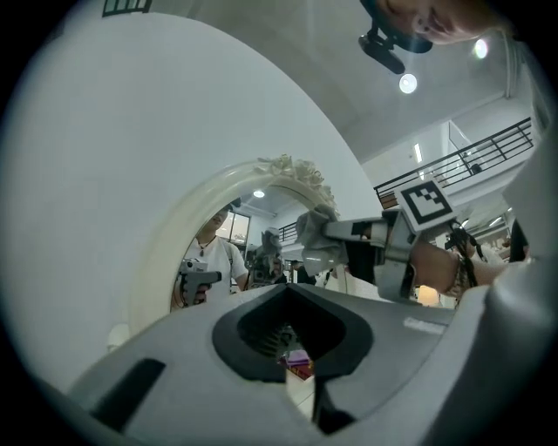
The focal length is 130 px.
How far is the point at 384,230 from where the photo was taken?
135mm

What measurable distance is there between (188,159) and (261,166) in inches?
5.25

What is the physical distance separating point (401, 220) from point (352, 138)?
16.386 feet

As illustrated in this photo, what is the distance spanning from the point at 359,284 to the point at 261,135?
1.766 ft

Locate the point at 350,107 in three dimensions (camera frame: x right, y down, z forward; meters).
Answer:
(2.077, -3.415, 2.946)

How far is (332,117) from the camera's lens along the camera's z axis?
3311 millimetres

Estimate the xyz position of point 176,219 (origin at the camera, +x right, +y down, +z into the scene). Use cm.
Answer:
(-13.4, -0.2, 14.2)

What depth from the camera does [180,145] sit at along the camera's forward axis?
0.553 ft

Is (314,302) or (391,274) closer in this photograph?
(314,302)

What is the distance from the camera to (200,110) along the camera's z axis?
8.16 inches

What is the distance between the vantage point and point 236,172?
21.4cm

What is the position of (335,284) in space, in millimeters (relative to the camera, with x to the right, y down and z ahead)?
(174, 207, 386)

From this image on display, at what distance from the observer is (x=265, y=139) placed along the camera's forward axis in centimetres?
30.3

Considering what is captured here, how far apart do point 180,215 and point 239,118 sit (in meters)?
0.282

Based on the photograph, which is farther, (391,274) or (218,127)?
(218,127)

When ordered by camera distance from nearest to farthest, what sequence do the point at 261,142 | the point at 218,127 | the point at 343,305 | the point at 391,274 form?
the point at 343,305, the point at 391,274, the point at 218,127, the point at 261,142

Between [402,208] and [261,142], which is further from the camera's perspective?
[261,142]

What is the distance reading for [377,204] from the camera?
118.8cm

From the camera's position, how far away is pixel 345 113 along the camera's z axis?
3.133 m

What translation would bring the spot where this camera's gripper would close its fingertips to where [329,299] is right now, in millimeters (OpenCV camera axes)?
(23, -3, -35)

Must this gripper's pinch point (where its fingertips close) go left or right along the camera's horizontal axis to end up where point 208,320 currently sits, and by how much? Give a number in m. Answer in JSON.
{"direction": "left", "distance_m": 0.046}

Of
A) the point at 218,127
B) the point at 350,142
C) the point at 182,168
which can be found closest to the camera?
the point at 182,168

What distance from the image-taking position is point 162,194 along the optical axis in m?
0.140

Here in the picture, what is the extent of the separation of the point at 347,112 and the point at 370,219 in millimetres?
4815

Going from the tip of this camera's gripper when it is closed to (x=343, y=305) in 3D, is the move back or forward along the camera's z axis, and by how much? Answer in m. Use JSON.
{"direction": "back", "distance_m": 0.043}

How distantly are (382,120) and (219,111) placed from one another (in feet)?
16.884

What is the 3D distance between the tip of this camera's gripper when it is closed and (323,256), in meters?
0.107
